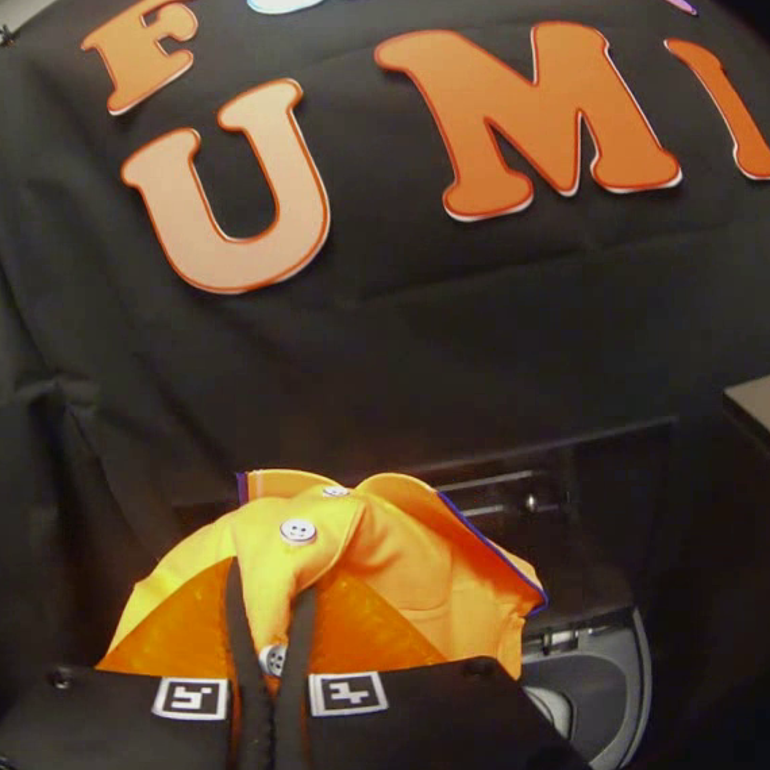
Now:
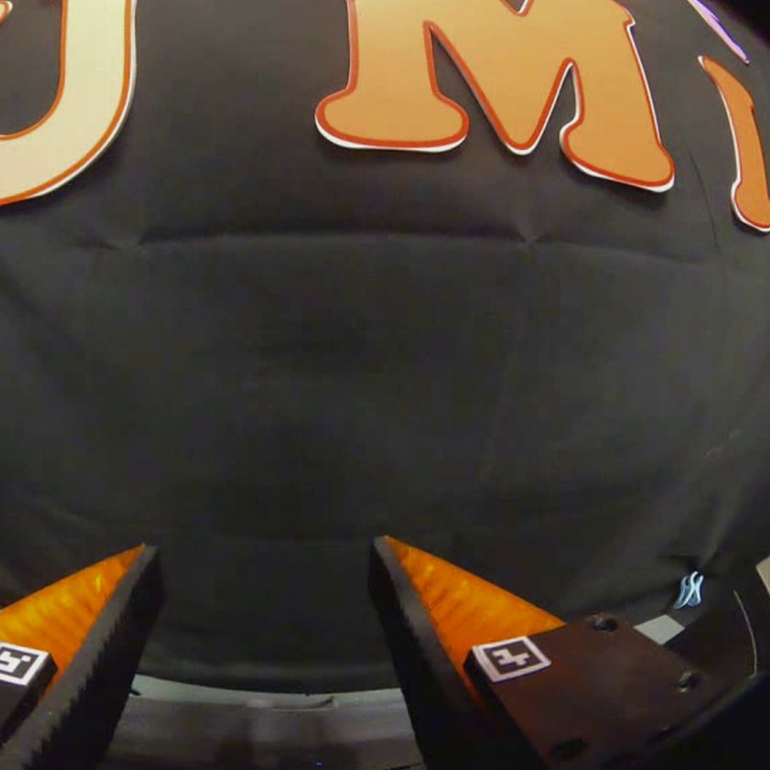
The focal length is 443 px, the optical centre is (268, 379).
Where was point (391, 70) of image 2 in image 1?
[476, 160]
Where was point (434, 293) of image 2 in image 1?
[540, 301]
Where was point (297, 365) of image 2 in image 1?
[472, 360]
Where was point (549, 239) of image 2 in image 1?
[599, 249]
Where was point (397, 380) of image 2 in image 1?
[533, 359]
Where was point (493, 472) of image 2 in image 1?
[612, 413]
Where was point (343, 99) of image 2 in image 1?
[457, 190]
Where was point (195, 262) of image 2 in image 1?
[398, 308]
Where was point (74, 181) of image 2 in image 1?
[306, 268]
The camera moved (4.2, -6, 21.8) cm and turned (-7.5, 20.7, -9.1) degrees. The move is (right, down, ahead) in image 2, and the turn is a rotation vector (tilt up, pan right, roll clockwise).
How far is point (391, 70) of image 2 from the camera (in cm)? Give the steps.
In image 1: (476, 160)
Lens distortion: too large to triangulate
Estimated depth ≈ 24.4 cm
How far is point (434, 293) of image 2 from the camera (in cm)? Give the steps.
In image 1: (540, 301)
Lens distortion: too large to triangulate
Estimated depth ≈ 31.3 cm
